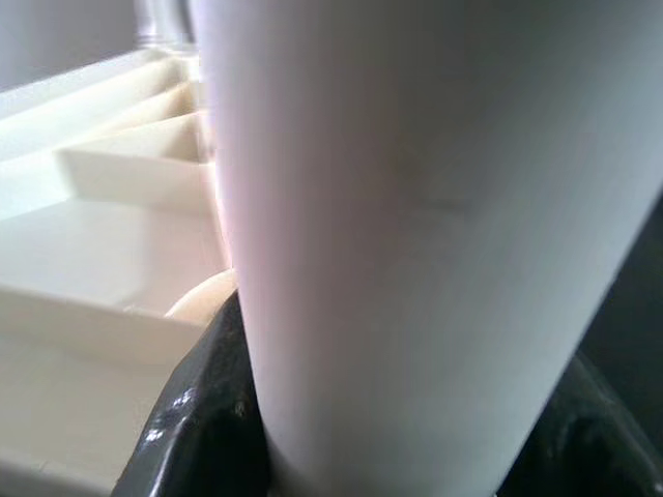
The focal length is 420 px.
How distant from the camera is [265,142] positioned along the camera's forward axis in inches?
2.02

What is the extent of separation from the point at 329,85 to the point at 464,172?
0.018m

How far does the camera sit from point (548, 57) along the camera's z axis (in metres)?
0.042

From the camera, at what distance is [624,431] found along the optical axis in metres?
0.056

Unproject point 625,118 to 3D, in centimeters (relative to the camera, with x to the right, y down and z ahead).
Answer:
(3.2, -1.4, 4.5)

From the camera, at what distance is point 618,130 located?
46 mm

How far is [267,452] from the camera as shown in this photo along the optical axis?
0.203 ft

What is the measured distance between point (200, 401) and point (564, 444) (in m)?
0.050

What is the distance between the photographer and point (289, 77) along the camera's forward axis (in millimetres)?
46

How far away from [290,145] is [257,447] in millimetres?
43

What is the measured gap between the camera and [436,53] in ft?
0.136

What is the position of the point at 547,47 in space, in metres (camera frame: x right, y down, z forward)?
(0.021, -0.019, 0.041)

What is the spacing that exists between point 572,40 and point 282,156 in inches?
1.29

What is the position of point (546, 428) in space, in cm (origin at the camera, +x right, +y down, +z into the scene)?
(3.0, 2.5, 5.8)

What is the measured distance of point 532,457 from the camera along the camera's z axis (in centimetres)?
5.8

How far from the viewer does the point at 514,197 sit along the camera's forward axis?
0.048 meters

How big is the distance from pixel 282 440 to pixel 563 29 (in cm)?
6.0
